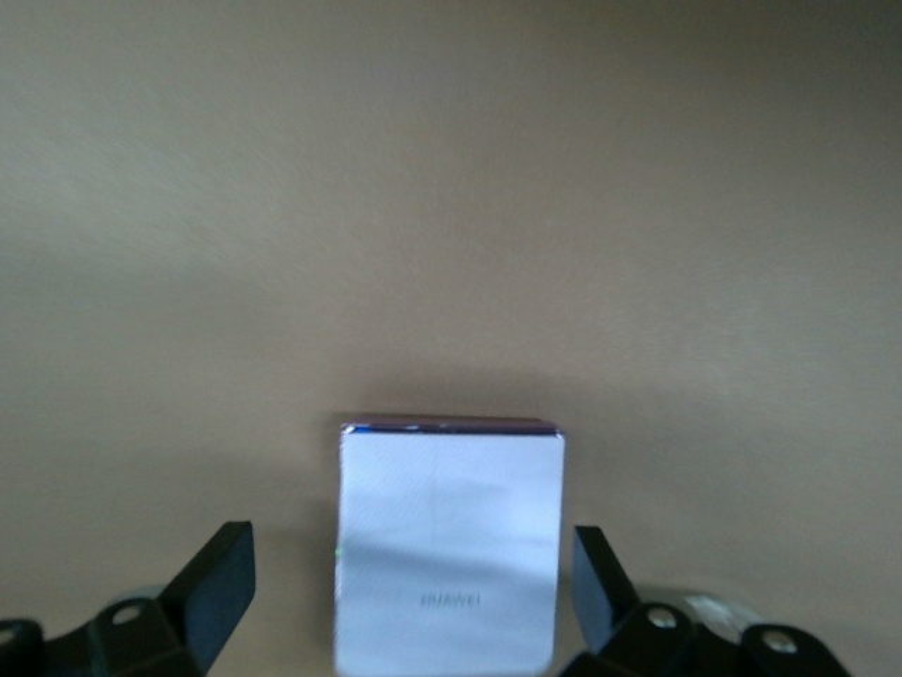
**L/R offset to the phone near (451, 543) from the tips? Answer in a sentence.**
Lining my fingers up with the phone near (451, 543) takes a sideways move of 1.0 cm to the right.

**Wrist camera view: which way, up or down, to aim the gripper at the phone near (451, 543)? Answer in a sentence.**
For the jaws to point directly at the phone near (451, 543), the camera frame direction is down.

